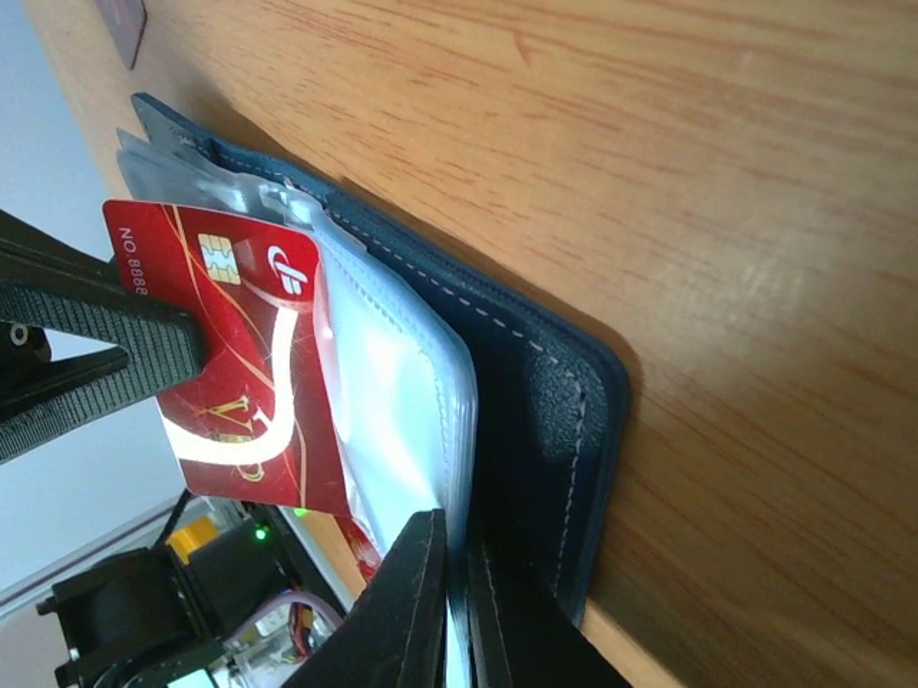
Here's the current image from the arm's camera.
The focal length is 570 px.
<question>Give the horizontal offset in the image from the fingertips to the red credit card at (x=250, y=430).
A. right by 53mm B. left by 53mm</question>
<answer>B. left by 53mm</answer>
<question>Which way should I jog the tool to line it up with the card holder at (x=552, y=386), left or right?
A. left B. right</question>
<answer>B. right</answer>
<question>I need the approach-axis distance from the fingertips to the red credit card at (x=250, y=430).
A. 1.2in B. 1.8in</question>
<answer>B. 1.8in</answer>
